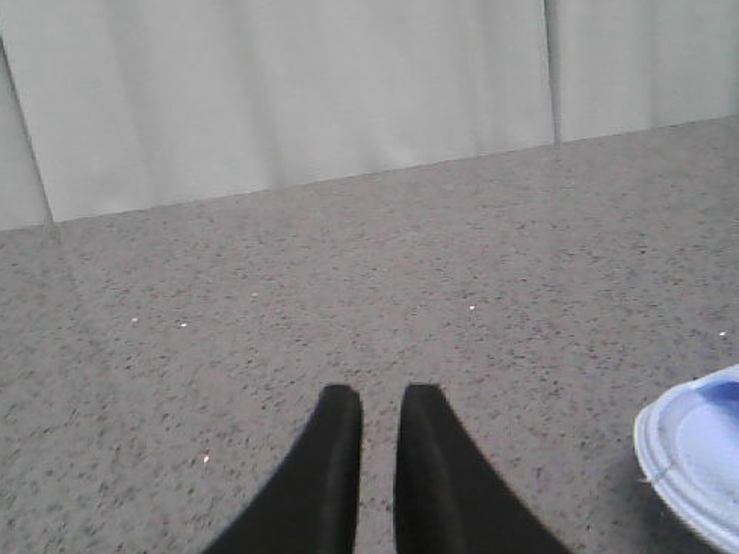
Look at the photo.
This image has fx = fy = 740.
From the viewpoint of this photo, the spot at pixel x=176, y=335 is 0.44 meters away.
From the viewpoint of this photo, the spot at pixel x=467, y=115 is 0.65 meters away.
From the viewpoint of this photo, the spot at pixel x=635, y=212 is 0.52 meters away.
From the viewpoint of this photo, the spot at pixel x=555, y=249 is 0.48 meters away.
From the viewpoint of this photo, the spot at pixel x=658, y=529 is 0.28 meters away.
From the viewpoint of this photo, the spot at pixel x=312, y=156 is 0.65 meters away.
